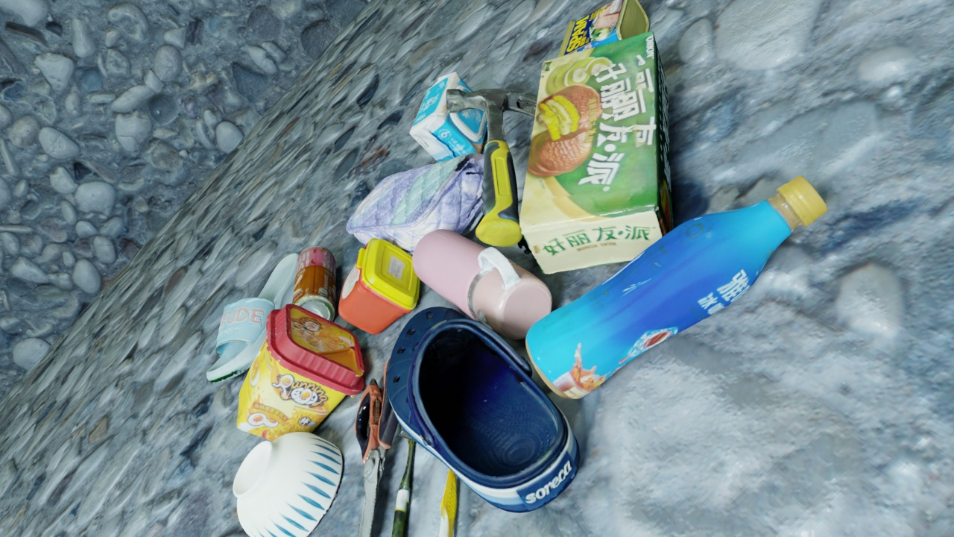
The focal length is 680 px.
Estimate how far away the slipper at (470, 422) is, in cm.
54.1
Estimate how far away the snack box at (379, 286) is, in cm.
79.9
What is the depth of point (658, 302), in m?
0.45
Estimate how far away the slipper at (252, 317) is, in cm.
105.3
